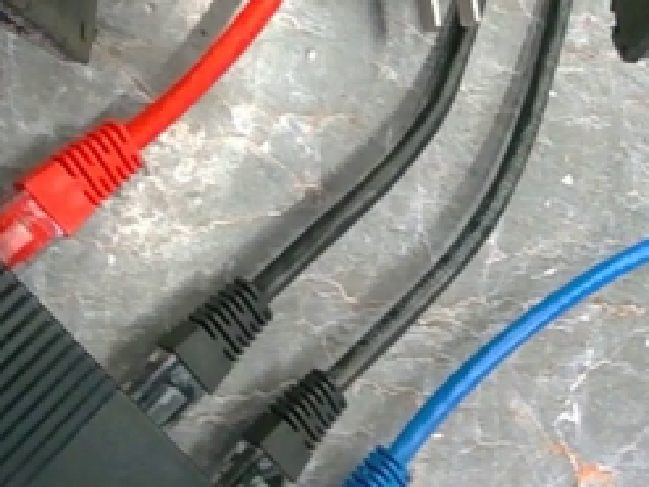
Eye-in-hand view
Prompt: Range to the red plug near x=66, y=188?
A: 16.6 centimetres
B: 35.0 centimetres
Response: A

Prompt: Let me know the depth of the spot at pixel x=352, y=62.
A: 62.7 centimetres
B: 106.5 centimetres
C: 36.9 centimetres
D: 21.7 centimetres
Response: D

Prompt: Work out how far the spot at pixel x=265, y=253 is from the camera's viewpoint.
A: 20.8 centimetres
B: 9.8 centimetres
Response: A

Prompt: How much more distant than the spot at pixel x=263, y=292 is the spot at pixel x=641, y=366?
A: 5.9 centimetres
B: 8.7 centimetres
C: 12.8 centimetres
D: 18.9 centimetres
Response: B

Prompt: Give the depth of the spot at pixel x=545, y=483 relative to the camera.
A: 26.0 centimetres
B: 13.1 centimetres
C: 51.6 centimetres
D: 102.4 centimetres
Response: A

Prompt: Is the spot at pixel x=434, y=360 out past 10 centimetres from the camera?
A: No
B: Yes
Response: B

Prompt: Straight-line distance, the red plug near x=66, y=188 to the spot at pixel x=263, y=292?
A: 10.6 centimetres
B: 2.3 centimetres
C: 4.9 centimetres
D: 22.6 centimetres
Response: C

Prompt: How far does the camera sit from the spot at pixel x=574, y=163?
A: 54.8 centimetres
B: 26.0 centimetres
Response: B

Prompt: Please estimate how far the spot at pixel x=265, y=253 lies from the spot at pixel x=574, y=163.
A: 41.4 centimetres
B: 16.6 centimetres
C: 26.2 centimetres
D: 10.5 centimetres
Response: D

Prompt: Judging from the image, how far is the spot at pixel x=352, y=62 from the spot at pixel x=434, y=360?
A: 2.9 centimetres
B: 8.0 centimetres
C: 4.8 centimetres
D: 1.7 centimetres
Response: B

